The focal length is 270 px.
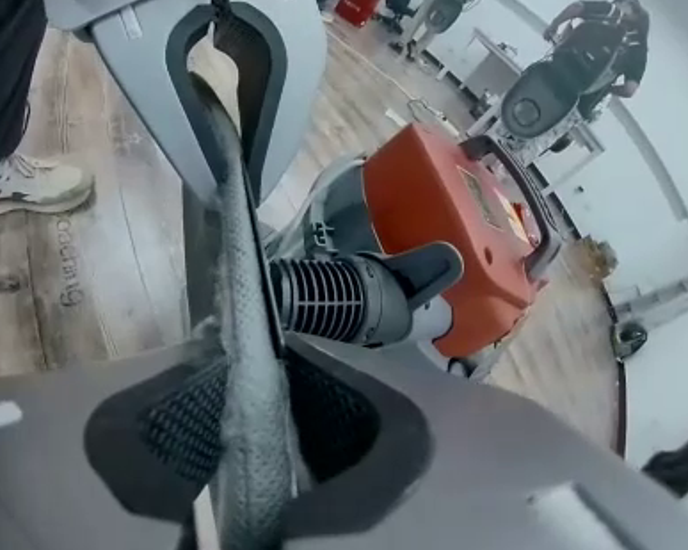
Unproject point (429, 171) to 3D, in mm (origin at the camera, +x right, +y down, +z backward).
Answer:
(65, -72, -192)

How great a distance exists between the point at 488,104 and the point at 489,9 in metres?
1.697

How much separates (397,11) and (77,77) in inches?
173.36

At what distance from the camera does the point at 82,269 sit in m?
0.327

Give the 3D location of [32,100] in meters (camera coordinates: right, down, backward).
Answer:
(-0.733, -0.377, -0.273)

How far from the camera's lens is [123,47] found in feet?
0.169

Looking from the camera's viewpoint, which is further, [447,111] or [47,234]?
[447,111]

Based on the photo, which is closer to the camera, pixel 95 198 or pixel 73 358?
pixel 73 358

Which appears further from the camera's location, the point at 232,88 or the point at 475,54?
the point at 475,54

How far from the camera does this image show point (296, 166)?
2.363 feet

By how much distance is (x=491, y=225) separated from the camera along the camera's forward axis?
0.215 meters

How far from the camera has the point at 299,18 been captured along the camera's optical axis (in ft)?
0.257

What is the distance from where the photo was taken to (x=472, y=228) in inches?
7.27

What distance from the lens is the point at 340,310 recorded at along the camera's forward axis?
15.3 centimetres

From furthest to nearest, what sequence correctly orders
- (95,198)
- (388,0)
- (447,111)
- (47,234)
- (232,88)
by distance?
(388,0)
(447,111)
(232,88)
(95,198)
(47,234)

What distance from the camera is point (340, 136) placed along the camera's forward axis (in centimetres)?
92.1

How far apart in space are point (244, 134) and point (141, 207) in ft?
1.547

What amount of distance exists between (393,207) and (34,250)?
0.558 meters

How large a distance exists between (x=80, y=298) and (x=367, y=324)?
18.03 inches

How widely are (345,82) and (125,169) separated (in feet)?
3.926

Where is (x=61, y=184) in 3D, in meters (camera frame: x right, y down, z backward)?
(-0.481, -0.128, -0.283)

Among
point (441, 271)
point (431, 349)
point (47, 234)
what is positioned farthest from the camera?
point (47, 234)

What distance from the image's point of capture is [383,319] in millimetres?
171
